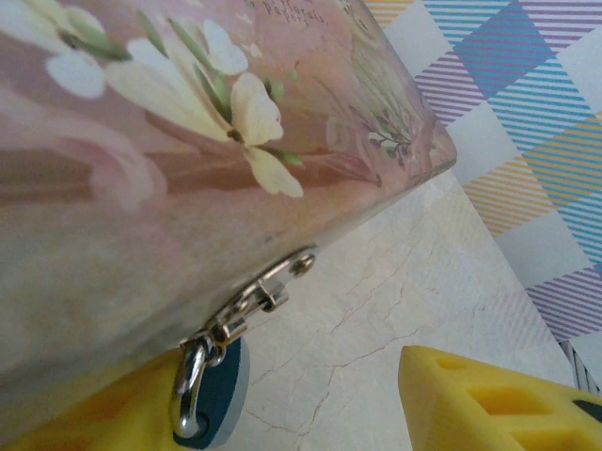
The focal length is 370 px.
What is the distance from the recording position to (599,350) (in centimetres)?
50.6

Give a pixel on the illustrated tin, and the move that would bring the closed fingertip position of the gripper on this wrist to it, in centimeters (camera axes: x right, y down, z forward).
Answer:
[142,189], offset (-2.2, -4.0, -4.2)

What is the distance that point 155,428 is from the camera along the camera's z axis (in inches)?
2.62

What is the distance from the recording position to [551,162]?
483 mm

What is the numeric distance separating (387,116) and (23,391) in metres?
0.116

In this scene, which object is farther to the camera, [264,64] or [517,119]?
[517,119]

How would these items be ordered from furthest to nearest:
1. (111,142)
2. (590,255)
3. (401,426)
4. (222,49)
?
(590,255) → (401,426) → (222,49) → (111,142)

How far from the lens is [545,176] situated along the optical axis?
1.608 ft

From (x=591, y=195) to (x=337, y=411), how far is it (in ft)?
1.624

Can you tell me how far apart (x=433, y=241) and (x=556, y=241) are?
29.7 cm

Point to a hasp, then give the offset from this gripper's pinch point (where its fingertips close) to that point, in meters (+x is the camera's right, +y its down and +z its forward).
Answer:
(267, 287), offset (-0.006, -0.024, -0.023)

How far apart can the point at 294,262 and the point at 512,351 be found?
0.350 metres

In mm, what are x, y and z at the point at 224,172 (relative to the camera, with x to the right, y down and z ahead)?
(-12, -9, 62)

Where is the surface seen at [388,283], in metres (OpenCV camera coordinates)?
(0.059, 0.036, 0.234)

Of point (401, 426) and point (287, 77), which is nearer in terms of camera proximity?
point (287, 77)

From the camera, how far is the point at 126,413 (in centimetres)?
6.1

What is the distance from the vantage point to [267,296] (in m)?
0.072

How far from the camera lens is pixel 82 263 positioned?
4.3 cm

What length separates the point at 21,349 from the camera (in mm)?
39

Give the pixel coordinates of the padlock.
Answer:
[213, 398]
